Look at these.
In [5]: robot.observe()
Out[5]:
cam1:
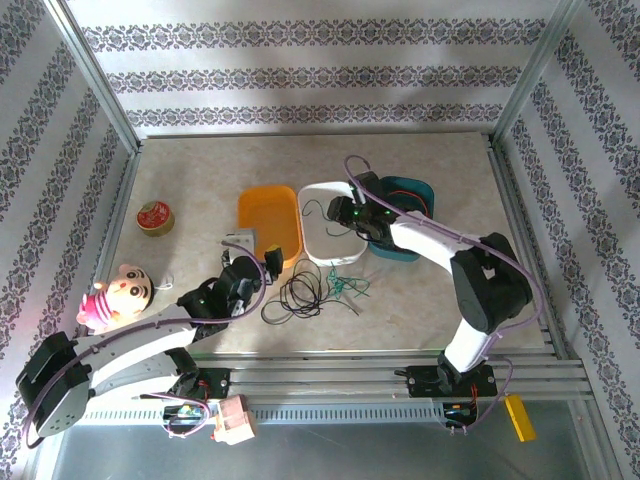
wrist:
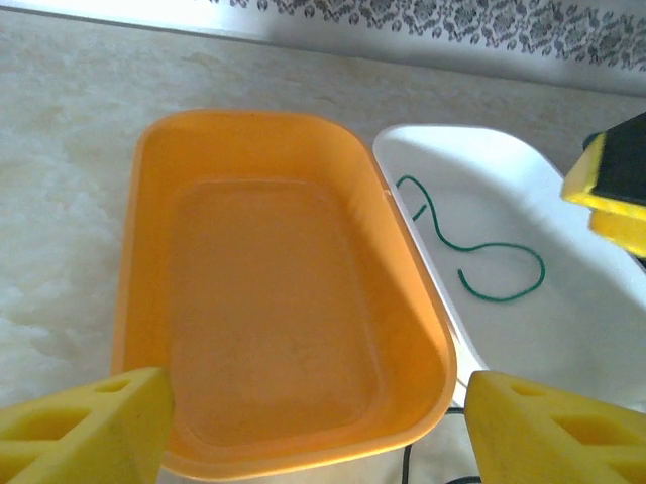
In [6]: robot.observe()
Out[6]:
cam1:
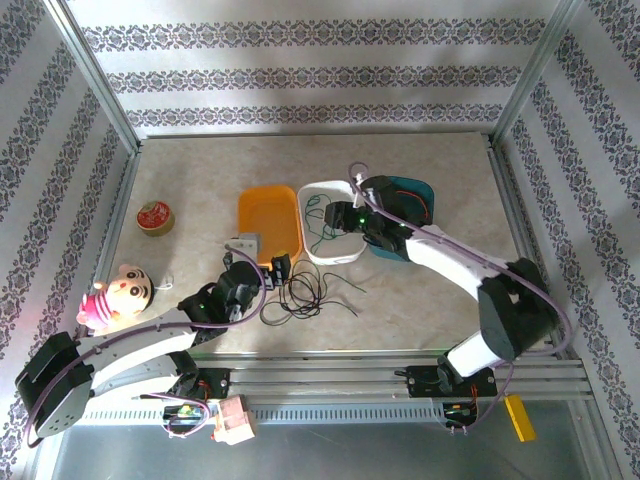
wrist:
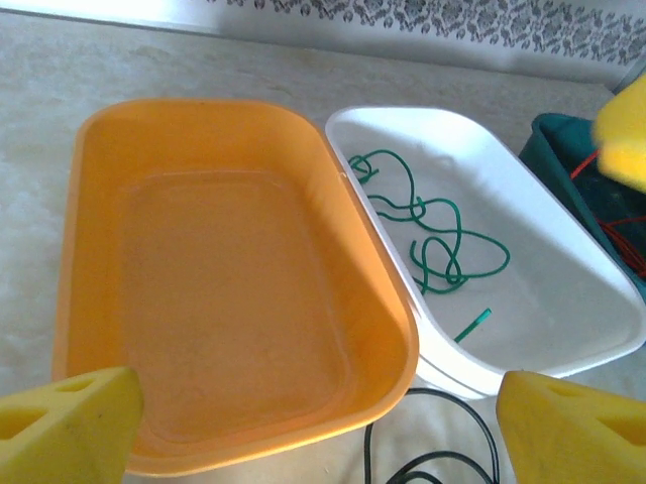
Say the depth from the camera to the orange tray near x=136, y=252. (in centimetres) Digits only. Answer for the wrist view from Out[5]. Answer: 20.9
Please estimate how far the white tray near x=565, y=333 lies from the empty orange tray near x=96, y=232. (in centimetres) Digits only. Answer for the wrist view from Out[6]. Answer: 32.7
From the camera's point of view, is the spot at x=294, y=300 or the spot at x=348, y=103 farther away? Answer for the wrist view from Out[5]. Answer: spot at x=348, y=103
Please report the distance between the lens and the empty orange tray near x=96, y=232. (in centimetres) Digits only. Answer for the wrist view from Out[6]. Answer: 22.8
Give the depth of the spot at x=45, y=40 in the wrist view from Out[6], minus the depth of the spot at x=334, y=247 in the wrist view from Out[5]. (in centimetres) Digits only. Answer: 10.6
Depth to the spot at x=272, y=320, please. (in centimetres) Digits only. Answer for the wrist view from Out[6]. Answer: 25.6
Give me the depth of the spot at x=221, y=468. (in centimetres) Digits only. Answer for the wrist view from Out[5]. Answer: 15.1
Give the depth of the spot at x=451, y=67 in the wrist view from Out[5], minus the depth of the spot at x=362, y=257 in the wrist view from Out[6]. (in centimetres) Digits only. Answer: 34.0
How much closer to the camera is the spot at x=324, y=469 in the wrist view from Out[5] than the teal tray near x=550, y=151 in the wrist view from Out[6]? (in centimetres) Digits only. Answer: 13.7
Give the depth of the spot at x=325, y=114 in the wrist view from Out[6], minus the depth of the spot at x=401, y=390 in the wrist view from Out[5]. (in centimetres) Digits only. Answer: 20.1
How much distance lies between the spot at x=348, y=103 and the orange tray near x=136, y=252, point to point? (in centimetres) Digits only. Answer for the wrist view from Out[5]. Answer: 32.8
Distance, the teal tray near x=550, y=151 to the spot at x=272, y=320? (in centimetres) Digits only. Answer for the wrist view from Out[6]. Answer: 28.8
